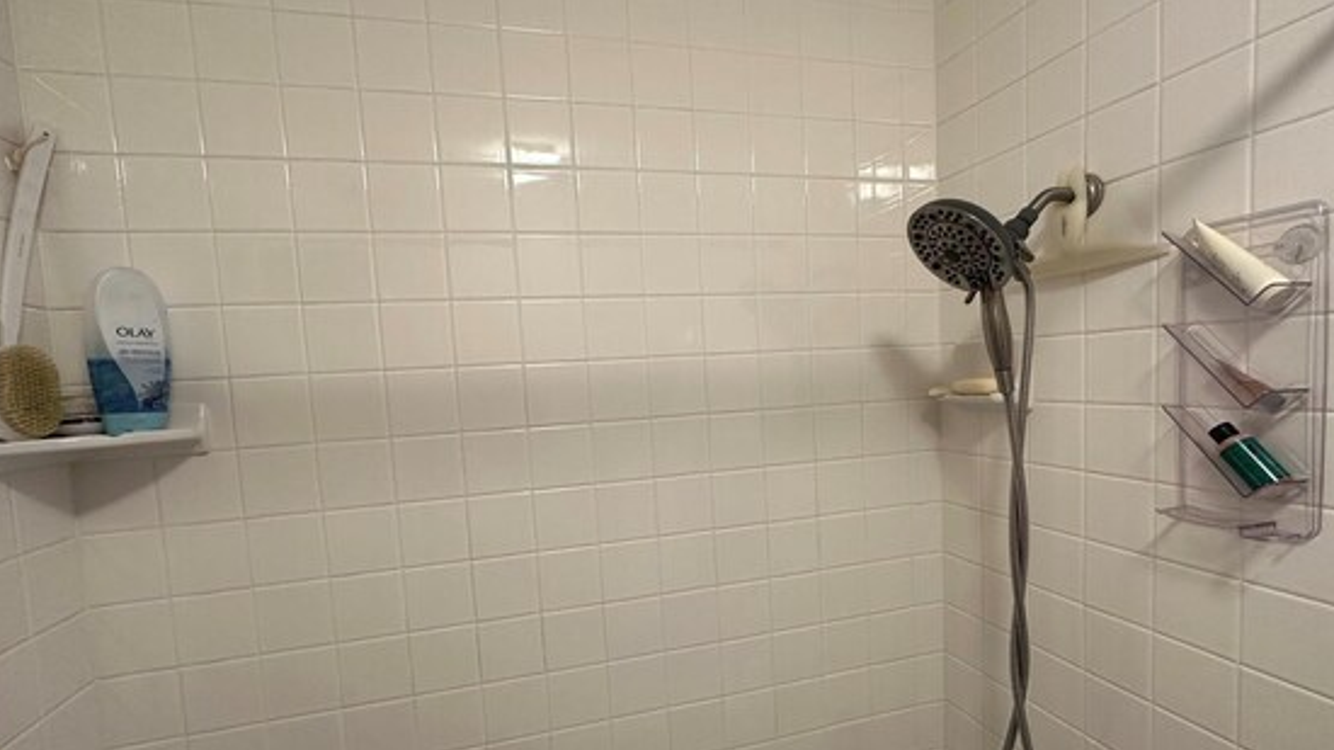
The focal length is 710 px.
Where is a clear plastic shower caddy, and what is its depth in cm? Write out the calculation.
Position in the image: (1250, 377)
Endpoints: (1238, 532), (1264, 212)
Size in pixels = √((1264 - 1238)² + (532 - 212)²) = 321 px
Real size ≈ 33.8 cm
Distance from the camera = focal length · real size / size in pixels = 710 · 33.8 / 321 = 74.8 cm
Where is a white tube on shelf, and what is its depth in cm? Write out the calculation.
Position in the image: (1235, 260)
Endpoints: (1189, 229), (1272, 285)
Size in pixels = √((1272 - 1189)² + (285 - 229)²) = 100 px
Real size ≈ 10.0 cm
Distance from the camera = focal length · real size / size in pixels = 710 · 10.0 / 100 = 71.0 cm
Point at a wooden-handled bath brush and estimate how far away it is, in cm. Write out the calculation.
Position in the image: (10, 362)
Endpoints: (13, 440), (37, 134)
Size in pixels = √((37 - 13)² + (440 - 134)²) = 307 px
Real size ≈ 33.7 cm
Distance from the camera = focal length · real size / size in pixels = 710 · 33.7 / 307 = 77.9 cm
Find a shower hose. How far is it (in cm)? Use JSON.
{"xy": [1017, 600], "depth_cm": 99.0}
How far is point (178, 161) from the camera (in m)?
0.893
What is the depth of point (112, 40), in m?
0.869
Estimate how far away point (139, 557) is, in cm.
91.6
